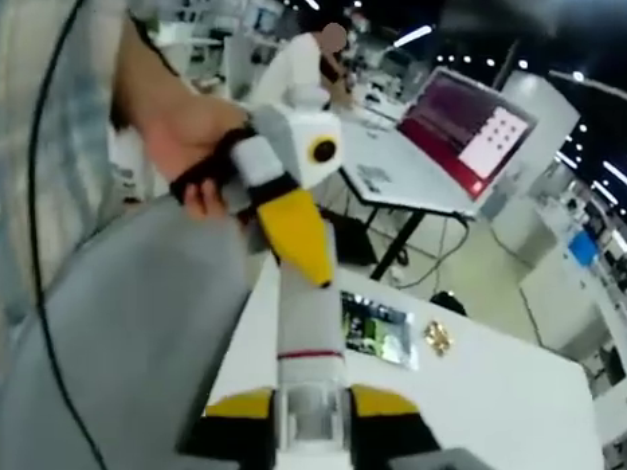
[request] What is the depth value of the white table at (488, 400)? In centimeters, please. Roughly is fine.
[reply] The white table at (488, 400) is at a depth of 38 cm.
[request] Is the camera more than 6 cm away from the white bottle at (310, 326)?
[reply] yes
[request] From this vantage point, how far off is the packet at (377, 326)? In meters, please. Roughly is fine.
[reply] The packet at (377, 326) is at a depth of 0.43 m.
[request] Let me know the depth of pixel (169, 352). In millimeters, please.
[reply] Pixel (169, 352) appears at a camera distance of 241 mm.
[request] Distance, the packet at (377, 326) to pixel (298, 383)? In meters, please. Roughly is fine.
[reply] The vector from the packet at (377, 326) to pixel (298, 383) has a length of 0.36 m.
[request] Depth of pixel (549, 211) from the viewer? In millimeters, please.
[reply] Pixel (549, 211) lies at roughly 2348 mm from the camera.
